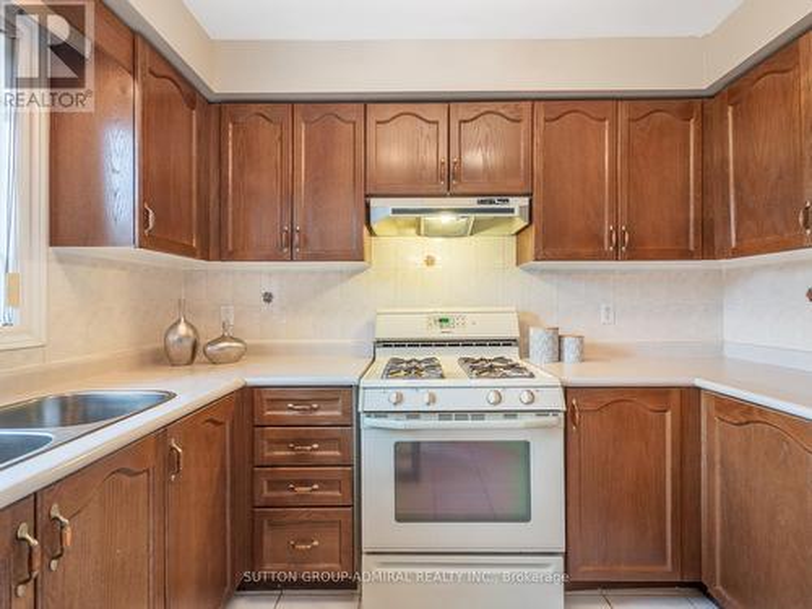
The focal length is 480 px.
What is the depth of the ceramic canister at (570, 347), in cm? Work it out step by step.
Edge pixels: (572, 334), (572, 363)
Physical size ~ 13.8 cm
Size in the image = 363 - 334 = 29 px
Distance = focal length * physical size / size in the image = 480 * 13.8 / 29 = 228.4 cm
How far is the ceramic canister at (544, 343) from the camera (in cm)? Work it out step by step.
Edge pixels: (543, 326), (543, 364)
Physical size ~ 18.4 cm
Size in the image = 364 - 326 = 38 px
Distance = focal length * physical size / size in the image = 480 * 18.4 / 38 = 232.4 cm
